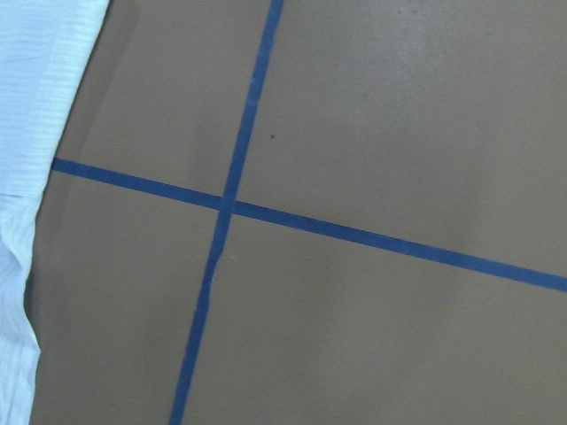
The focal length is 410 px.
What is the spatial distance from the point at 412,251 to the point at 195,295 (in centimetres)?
16.0

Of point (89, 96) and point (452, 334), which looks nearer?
point (452, 334)

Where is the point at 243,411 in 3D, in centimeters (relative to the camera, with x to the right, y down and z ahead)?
(-3.0, 14.4, 29.5)

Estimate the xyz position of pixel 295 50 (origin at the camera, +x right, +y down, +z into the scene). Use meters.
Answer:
(0.008, -0.119, 0.303)

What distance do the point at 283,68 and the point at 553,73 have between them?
19.4cm

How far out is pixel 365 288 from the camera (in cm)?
29.4

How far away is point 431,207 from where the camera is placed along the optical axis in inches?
11.56

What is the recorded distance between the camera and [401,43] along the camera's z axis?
299mm

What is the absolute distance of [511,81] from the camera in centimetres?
29.4

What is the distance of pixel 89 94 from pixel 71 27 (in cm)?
4.8

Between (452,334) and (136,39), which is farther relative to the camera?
(136,39)

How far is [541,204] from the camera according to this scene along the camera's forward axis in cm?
29.0

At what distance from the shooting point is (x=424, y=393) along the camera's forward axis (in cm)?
29.0

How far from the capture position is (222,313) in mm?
299

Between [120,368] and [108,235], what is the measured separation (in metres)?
0.099

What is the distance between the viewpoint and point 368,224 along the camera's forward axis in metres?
0.296

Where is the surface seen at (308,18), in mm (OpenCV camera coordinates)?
(18, -143, 303)

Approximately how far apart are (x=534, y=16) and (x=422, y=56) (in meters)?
0.086

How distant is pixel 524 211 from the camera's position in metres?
0.290

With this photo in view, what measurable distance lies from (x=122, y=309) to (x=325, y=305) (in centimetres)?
14.9
